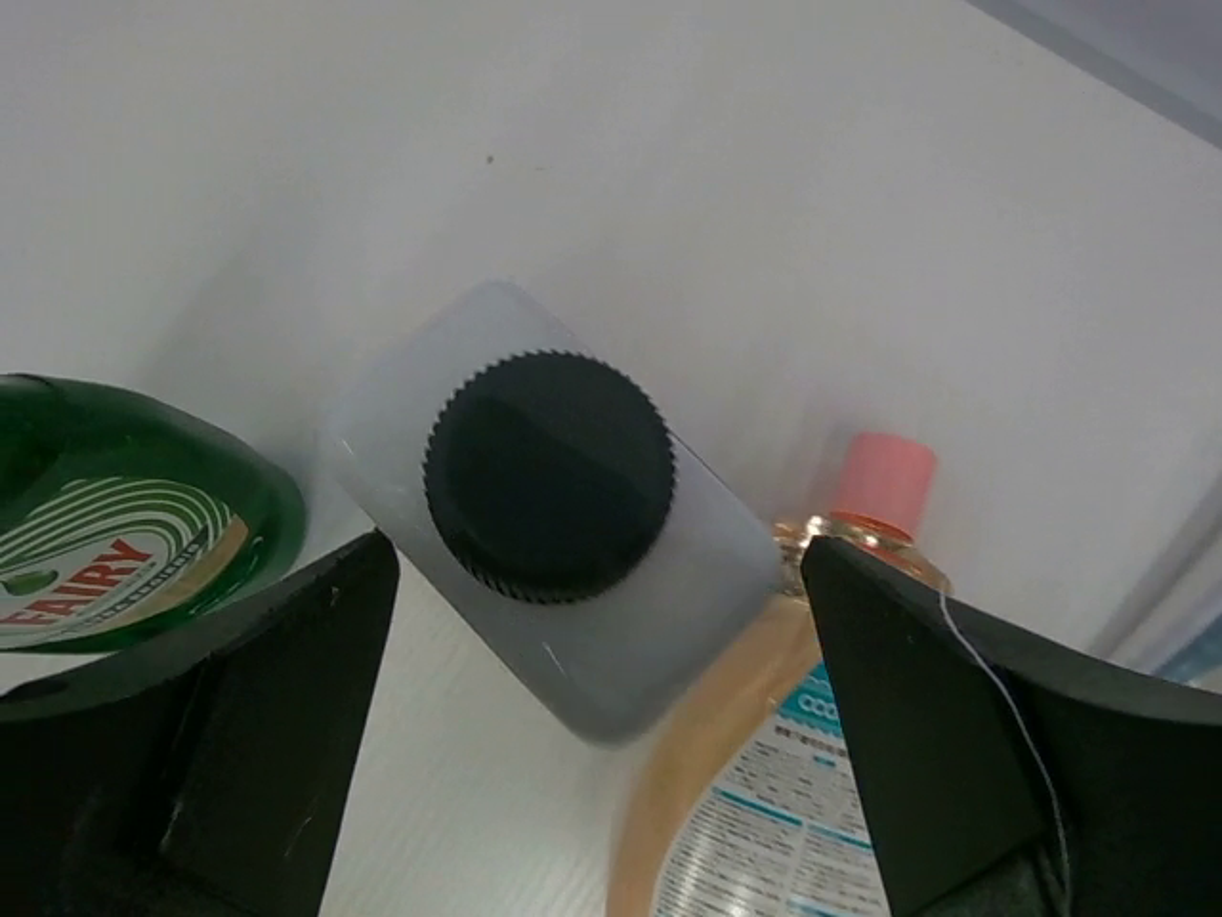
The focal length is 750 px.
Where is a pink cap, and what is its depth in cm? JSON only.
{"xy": [888, 469], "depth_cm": 25.1}
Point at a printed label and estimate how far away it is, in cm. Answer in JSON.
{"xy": [774, 841], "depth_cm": 21.4}
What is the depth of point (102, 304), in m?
0.29
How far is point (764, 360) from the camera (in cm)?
29.7
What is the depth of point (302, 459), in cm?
28.5
